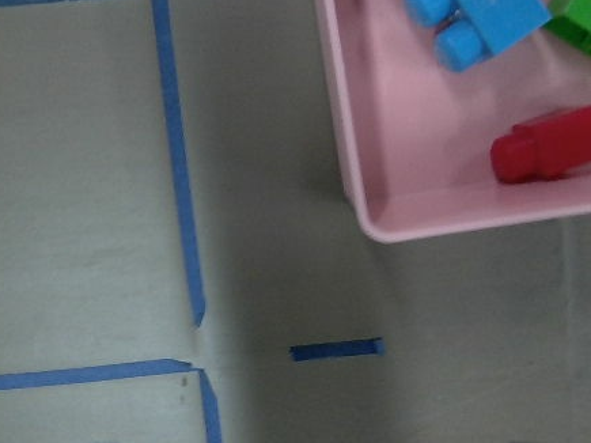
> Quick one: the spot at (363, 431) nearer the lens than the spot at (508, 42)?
No.
